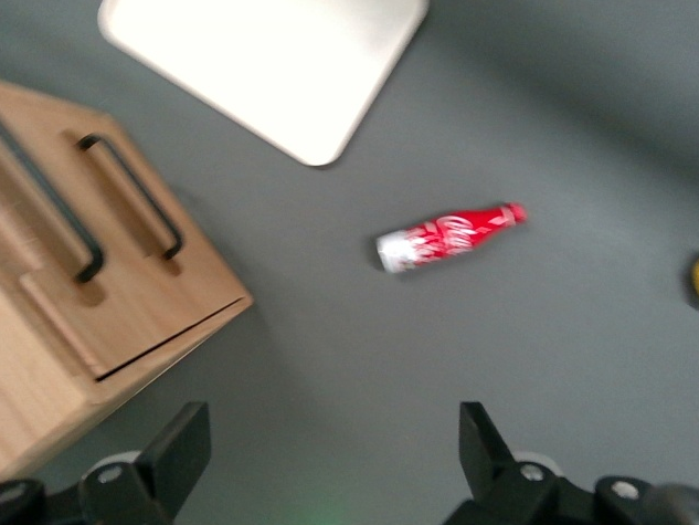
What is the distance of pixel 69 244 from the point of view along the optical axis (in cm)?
37.4

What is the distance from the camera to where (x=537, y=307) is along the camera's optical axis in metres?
0.594

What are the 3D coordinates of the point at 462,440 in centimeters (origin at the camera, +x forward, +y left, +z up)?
(13.6, -3.6, -5.8)

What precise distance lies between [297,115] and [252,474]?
0.563 meters

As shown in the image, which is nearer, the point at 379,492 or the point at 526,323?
the point at 526,323

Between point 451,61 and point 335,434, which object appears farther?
point 335,434

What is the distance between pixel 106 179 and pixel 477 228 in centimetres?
45.5

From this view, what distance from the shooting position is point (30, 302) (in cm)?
32.1

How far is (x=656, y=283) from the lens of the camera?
0.571m

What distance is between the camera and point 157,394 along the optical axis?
0.684m

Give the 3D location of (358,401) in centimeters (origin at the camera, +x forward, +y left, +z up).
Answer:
(64.6, -1.4, -21.2)

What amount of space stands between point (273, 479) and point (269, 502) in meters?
0.044

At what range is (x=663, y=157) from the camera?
54.5 centimetres

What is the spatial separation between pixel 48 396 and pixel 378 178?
1.437ft

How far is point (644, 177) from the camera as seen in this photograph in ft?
1.811

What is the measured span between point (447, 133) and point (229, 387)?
19.65 inches

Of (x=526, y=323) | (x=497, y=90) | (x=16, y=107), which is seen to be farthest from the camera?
(x=526, y=323)

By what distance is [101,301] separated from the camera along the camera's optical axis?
1.217 ft

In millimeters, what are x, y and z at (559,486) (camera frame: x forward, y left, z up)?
(93, -47, -50)

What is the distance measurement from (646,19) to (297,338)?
24.64 inches

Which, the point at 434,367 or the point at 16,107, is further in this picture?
the point at 434,367

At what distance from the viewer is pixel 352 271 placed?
2.019 feet

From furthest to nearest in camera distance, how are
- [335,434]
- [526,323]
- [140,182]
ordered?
[335,434]
[526,323]
[140,182]
